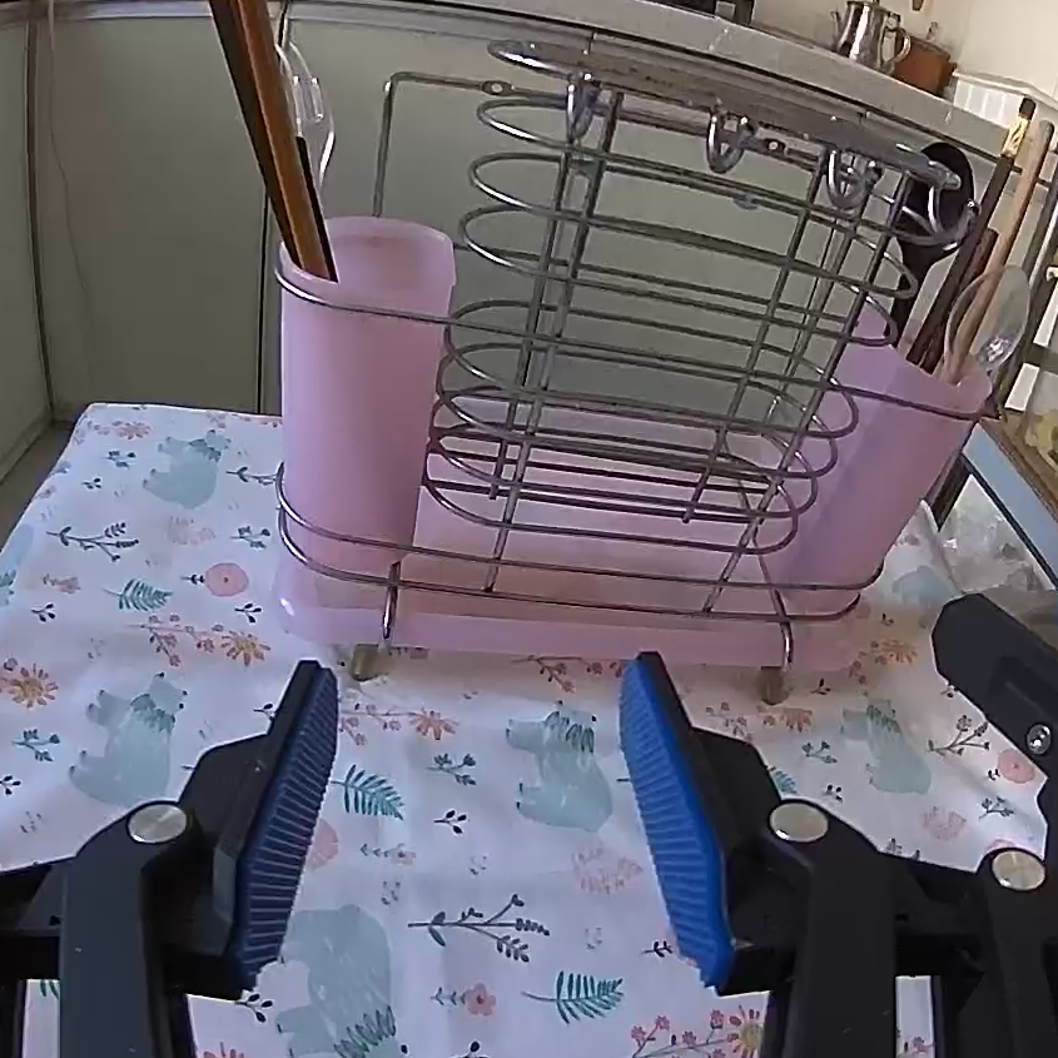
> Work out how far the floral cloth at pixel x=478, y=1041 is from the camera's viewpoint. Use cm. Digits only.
19.1
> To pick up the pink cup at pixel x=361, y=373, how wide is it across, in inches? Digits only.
2.1
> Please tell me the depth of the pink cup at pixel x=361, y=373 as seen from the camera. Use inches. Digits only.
9.6
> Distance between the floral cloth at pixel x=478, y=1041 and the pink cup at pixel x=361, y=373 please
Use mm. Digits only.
216
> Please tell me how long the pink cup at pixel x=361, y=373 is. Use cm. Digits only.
13.7
